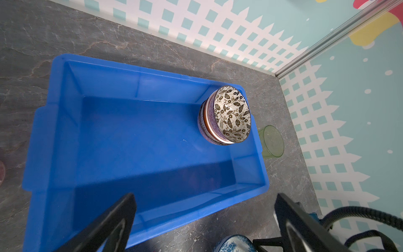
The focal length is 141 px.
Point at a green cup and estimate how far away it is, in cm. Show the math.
Position in the image: (272, 142)
Endpoints: (268, 125), (274, 157)
Size in pixels = sqrt((274 - 268)^2 + (157 - 125)^2) = 33 px
True size ≈ 8.2 cm
Distance = focal length * true size / size in pixels = 141 * 8.2 / 33 = 35.0 cm
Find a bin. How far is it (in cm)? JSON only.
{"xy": [65, 131], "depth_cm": 19.3}
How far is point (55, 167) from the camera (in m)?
0.166
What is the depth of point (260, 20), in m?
0.466
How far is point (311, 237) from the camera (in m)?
0.063
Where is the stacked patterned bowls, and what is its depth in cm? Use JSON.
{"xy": [231, 115], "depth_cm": 35.4}
